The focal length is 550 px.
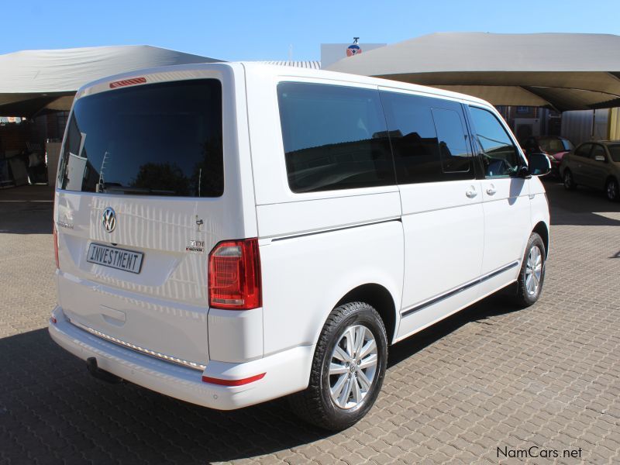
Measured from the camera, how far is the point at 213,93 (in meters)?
2.67

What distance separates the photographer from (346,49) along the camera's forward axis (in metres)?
45.2

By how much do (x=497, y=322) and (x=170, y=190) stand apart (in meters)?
3.66

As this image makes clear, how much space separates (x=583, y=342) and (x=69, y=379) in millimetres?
4163

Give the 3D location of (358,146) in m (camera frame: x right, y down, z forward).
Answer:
(0.29, -0.52, 3.31)

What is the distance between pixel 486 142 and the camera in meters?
4.69

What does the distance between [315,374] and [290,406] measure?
285 mm

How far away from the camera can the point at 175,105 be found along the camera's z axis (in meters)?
2.81

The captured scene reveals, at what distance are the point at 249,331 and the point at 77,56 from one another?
1630 cm

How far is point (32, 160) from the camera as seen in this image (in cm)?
2222

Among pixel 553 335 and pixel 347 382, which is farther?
pixel 553 335

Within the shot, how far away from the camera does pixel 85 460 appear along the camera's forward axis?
3000mm

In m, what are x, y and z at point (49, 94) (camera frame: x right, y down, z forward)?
(-6.54, -3.48, 13.82)

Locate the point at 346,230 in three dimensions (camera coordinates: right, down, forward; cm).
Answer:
(20, -1, 309)

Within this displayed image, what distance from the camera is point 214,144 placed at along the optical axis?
266cm

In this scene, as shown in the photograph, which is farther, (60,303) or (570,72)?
(570,72)

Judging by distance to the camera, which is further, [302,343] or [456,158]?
[456,158]

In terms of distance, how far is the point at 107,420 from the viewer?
11.3 feet

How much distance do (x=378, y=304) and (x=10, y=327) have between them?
12.1ft

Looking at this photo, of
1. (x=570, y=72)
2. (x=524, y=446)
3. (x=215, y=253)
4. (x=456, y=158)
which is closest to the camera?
(x=215, y=253)

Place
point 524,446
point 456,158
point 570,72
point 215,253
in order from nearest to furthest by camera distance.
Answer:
point 215,253, point 524,446, point 456,158, point 570,72

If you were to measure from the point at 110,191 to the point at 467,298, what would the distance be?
2.86 meters

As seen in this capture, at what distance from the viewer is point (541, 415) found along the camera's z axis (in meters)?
3.46
